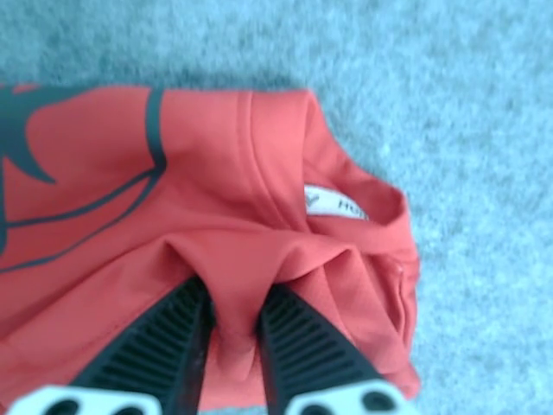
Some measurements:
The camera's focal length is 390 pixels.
From the lens, the red shirt at column 217, row 217 is about 5 in away.
As the crow flies, point column 524, row 109 to point column 220, row 279 is 5 in.
Point column 188, row 125 is at a depth of 5 in.
The z-distance from the camera to point column 524, row 109 is 5 in.
The estimated distance from the red shirt at column 217, row 217 to point column 78, row 70 is 3 in.
